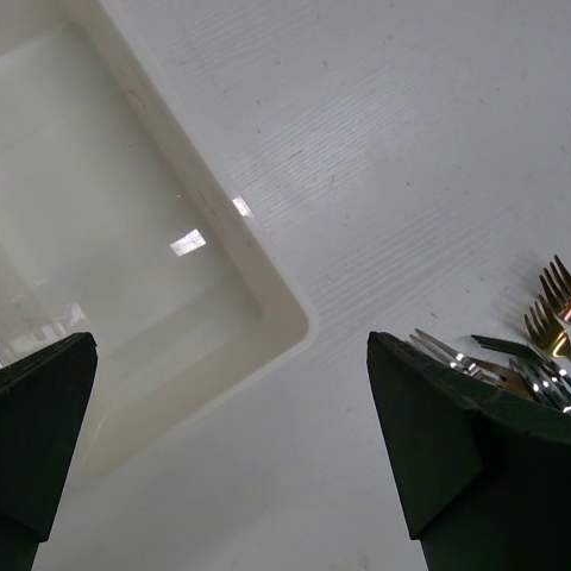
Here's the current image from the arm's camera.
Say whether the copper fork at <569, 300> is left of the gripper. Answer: No.
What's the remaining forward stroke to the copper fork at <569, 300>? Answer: 11.8 centimeters.
